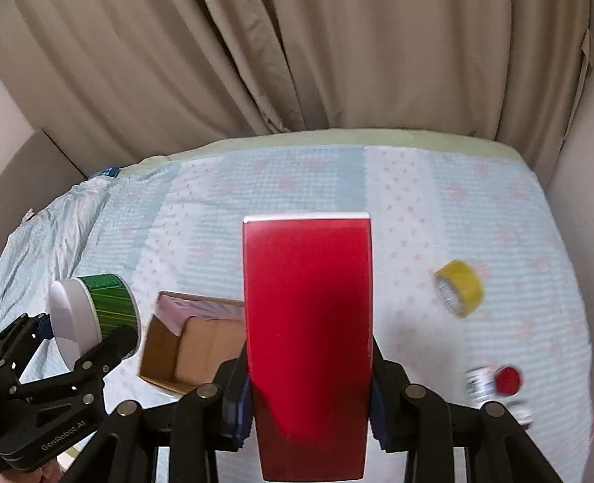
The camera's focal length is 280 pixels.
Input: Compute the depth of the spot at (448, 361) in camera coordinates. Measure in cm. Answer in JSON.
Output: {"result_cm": 38.6}
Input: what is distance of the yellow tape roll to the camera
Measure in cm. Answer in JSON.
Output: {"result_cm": 37.5}
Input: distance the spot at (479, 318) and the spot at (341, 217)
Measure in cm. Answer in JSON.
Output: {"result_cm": 47.6}
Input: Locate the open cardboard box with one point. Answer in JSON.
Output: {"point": [192, 348]}
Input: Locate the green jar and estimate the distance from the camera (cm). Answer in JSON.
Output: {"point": [103, 304], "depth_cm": 15.9}
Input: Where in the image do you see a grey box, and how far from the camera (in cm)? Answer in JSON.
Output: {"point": null, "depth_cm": null}
